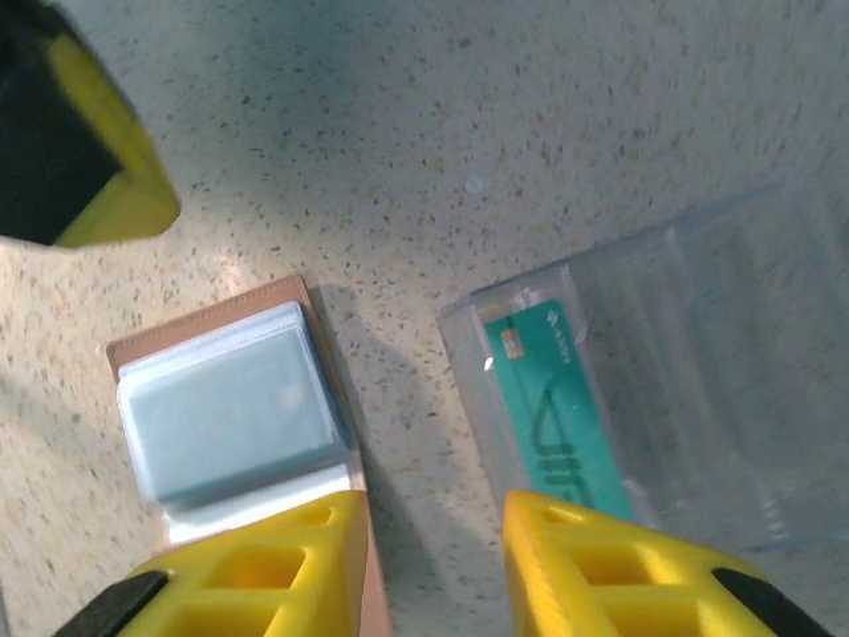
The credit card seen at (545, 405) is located 10.1 centimeters from the end effector's fingertips.
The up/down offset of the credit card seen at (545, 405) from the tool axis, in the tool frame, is 3.6 centimeters down.
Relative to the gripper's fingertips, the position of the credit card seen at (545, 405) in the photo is higher.
